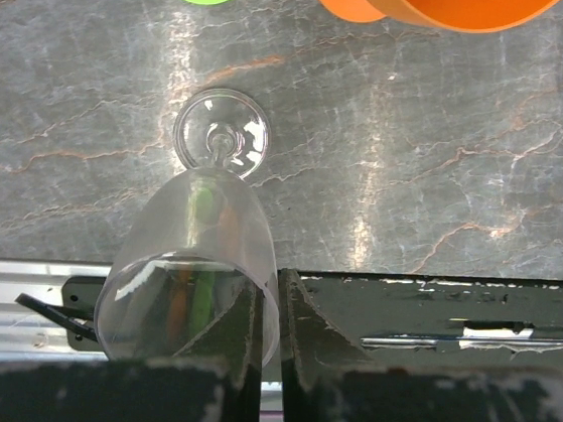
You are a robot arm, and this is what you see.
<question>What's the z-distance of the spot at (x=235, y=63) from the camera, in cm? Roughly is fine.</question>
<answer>30 cm.</answer>
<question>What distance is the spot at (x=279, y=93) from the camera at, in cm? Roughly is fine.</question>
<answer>31 cm.</answer>
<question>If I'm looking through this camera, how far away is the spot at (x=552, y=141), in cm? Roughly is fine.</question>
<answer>34 cm.</answer>
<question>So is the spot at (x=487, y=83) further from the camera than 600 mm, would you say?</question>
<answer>No.</answer>
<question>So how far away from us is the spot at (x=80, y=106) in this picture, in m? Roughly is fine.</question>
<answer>0.30 m.</answer>
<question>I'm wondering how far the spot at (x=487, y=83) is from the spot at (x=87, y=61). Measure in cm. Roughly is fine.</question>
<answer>28 cm.</answer>
